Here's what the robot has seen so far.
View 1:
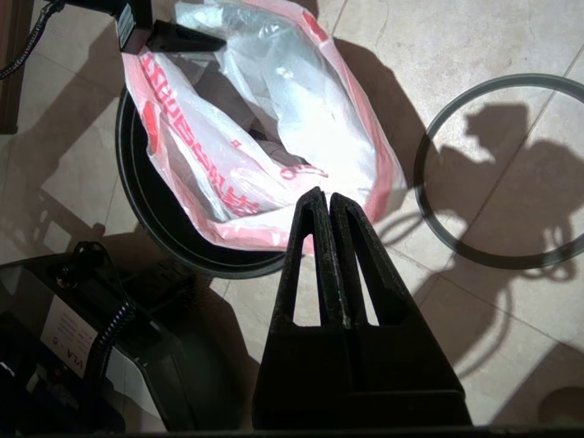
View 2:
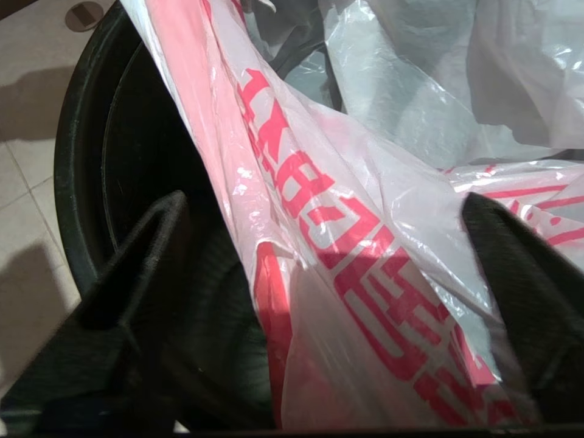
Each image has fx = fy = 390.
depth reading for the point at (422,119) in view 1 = 54.9 centimeters
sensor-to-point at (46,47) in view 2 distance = 58.1 centimeters
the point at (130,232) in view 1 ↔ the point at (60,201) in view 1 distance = 19.5 centimeters
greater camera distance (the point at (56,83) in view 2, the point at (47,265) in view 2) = The point at (56,83) in view 2
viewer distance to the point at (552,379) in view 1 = 54.2 centimeters
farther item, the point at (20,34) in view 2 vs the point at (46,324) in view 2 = The point at (20,34) in view 2
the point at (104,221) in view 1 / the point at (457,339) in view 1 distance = 70.5 centimeters
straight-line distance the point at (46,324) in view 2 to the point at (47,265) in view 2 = 7.0 centimeters
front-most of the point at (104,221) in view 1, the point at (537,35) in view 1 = The point at (537,35) in view 1
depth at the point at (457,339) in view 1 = 58.6 centimeters
